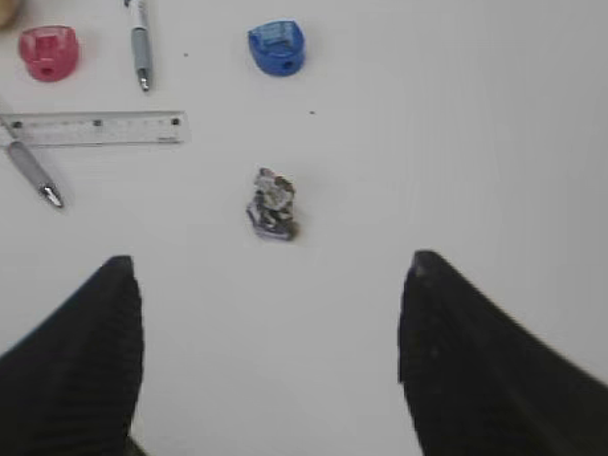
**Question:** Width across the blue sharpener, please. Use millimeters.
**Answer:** 36mm

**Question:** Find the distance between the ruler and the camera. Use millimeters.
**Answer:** 422mm

